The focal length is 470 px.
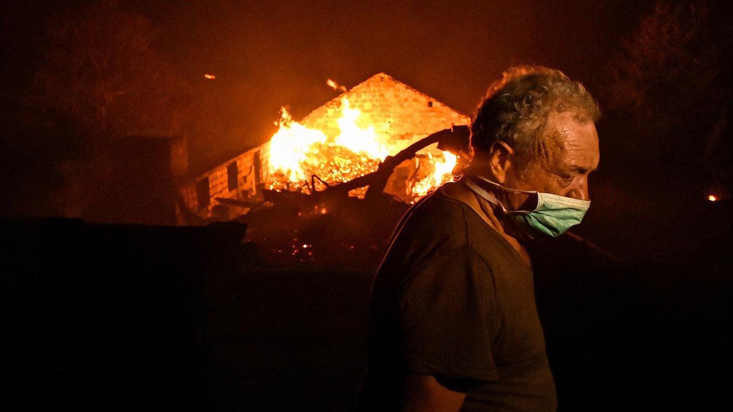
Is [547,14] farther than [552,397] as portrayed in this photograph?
Yes

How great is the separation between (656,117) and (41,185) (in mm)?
21620

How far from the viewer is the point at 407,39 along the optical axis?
28.9 metres

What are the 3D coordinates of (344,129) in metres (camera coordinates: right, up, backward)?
(-0.95, 3.26, -20.31)

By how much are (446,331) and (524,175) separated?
81 centimetres

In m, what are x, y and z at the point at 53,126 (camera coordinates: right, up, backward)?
(-11.74, 2.98, -17.83)

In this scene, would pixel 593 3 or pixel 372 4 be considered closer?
pixel 593 3

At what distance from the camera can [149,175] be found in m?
11.4

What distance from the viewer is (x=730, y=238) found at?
41.0 ft

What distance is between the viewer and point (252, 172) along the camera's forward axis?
1930 cm

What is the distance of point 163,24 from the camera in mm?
30000

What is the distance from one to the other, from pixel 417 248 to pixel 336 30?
30.8 m

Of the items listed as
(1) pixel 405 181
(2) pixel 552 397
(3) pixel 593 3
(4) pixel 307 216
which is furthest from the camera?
(3) pixel 593 3

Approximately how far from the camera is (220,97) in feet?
103

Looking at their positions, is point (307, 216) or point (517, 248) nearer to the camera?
point (517, 248)

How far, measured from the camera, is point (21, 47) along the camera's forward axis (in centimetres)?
1847

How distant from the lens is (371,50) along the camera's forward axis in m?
29.0

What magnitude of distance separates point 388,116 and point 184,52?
17.4 metres

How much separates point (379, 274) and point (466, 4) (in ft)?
99.6

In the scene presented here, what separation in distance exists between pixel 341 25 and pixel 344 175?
1682 centimetres

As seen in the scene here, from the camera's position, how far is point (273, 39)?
33.0m

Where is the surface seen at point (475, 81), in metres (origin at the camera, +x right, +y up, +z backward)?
(5.98, 6.84, -26.17)

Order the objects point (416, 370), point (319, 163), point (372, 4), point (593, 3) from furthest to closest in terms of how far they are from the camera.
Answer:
point (372, 4), point (593, 3), point (319, 163), point (416, 370)
